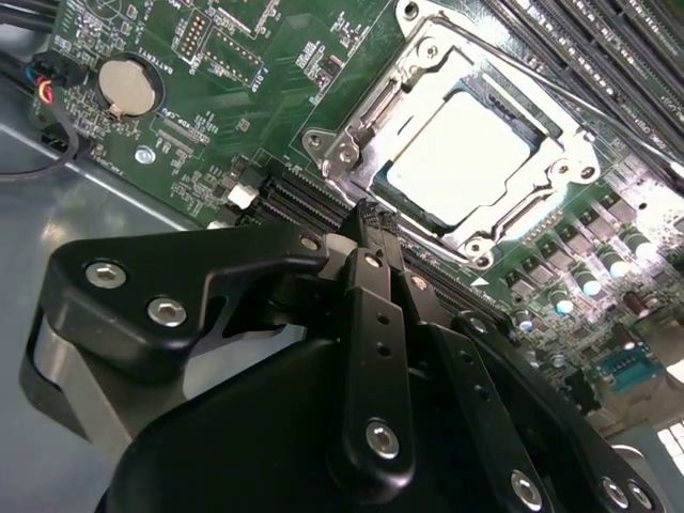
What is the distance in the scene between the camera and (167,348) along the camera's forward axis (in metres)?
0.066

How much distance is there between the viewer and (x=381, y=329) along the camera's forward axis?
0.289ft

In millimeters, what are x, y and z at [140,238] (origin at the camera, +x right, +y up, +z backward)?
(-39, 3, -83)

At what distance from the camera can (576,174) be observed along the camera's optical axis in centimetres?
16.6

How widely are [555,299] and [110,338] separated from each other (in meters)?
0.193

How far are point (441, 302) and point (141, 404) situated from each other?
0.164 meters

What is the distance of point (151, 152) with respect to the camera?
0.559 ft

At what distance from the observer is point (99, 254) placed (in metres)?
0.074

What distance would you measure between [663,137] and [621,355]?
0.396 ft

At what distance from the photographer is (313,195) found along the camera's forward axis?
17.4cm

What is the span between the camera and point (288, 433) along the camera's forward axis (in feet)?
0.213

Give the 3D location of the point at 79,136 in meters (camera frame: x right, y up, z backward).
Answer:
(-0.103, 0.047, -0.167)

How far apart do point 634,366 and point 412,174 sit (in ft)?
0.536

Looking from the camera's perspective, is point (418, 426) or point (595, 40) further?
point (595, 40)

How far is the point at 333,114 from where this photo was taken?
159 mm

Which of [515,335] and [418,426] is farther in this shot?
[515,335]
